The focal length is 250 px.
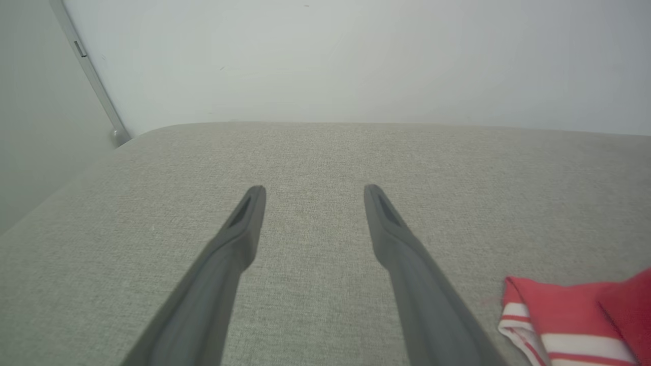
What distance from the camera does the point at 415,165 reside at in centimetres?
29.1

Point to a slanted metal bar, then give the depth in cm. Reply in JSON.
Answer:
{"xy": [91, 77], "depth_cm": 60.8}

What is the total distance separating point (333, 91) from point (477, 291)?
1.675 feet

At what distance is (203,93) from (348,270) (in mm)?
619

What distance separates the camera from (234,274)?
7.4cm

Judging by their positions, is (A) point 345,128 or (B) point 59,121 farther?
(B) point 59,121

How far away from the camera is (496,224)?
0.706 ft

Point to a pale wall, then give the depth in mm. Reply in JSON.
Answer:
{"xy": [356, 61], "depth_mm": 544}

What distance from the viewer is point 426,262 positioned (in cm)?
6.8

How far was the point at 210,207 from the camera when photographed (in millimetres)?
246

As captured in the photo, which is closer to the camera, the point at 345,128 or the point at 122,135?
the point at 345,128

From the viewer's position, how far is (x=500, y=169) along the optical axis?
0.281 m

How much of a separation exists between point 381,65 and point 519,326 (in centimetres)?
51.7

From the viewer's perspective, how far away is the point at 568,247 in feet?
0.631

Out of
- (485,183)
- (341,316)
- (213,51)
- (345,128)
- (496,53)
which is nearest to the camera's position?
(341,316)

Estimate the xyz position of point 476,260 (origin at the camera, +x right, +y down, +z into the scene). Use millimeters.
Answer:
(116, 66, 188)

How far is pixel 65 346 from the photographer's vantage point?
0.149 meters

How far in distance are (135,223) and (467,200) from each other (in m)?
0.323

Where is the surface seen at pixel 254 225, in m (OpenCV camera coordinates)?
(-0.025, 0.018, 0.086)
